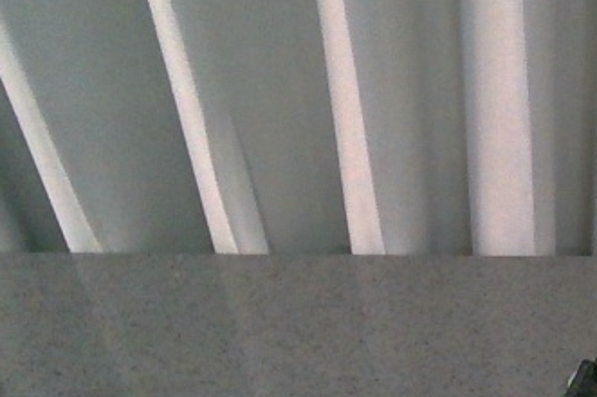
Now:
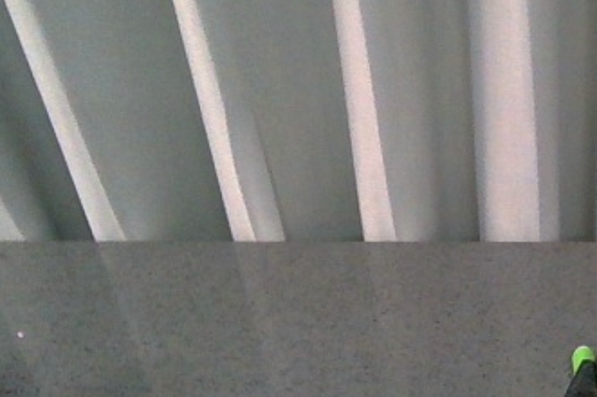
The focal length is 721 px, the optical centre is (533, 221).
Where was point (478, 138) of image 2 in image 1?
[471, 147]
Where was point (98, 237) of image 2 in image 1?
[72, 248]
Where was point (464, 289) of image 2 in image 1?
[455, 307]
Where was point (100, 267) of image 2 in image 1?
[73, 282]
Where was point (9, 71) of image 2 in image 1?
out of view
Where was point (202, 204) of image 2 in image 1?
[183, 214]
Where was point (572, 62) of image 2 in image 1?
[569, 69]
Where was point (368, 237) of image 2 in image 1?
[356, 250]
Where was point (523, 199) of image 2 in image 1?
[518, 211]
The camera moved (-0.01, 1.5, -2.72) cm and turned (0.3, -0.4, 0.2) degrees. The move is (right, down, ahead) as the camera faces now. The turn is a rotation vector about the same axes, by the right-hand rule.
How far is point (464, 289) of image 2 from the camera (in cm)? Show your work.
In image 1: (455, 307)
Lens distortion: small
With the camera's turn undone = (455, 307) rotated by (-0.3, 0.4, -0.2) degrees = (460, 311)
Parallax in y = 311 - 289 = 22 px
Pixels from centre = 311 - 221 = 90 px
Depth = (focal length * move down - pixels from centre * move ahead) / parallax = (721 * 1.5 - 90 * (-2.72)) / 22 = (1081.5 - (-244.8)) / 22 = 1326.3 / 22 = 60.3 cm
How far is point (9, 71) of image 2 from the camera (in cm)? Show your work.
In image 1: out of view, so can't triangulate
Depth ≈ 62.7 cm
